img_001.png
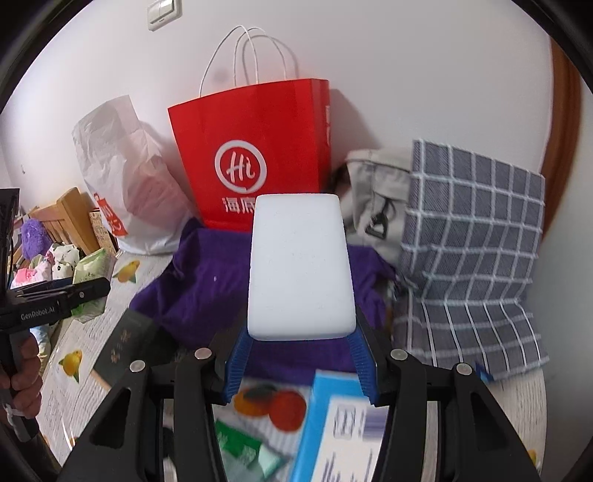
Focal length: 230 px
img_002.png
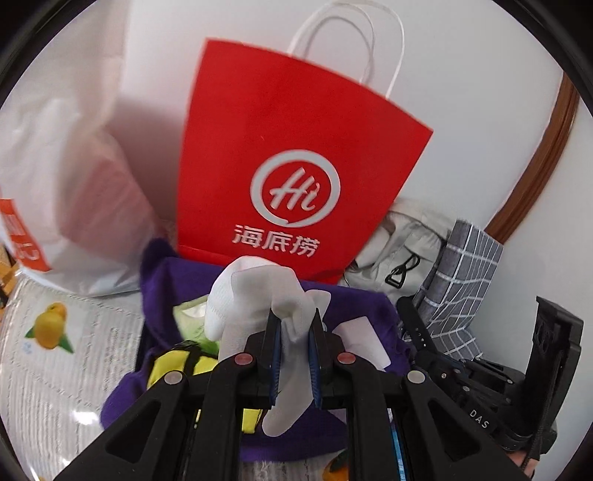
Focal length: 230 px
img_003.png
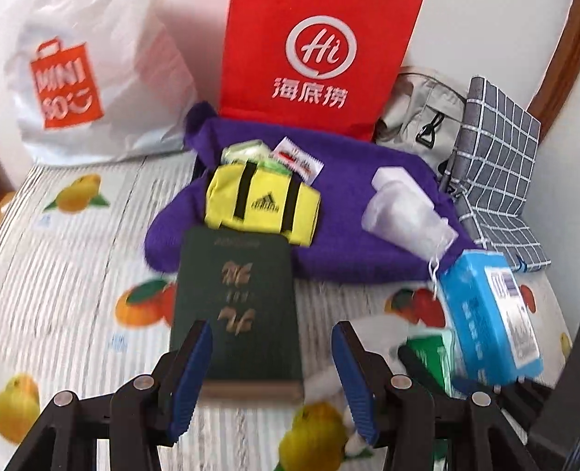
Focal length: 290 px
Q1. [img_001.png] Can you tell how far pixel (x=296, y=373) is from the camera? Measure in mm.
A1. 213 millimeters

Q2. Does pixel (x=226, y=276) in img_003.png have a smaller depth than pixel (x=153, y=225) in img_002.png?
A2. Yes

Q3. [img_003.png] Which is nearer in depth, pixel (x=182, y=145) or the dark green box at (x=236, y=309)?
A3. The dark green box at (x=236, y=309)

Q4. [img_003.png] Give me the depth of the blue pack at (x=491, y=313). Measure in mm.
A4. 221 millimeters

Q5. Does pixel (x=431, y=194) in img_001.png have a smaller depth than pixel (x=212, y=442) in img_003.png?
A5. No

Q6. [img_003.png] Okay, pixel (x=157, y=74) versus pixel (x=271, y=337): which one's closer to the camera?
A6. Pixel (x=271, y=337)

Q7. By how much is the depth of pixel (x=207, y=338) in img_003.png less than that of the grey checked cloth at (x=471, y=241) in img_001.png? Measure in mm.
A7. 130 millimeters

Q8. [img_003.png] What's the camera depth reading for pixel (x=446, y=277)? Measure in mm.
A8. 292 millimeters

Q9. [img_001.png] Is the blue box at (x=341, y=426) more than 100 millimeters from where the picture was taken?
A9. Yes

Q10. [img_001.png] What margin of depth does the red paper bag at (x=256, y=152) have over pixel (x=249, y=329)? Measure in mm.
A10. 189 millimeters

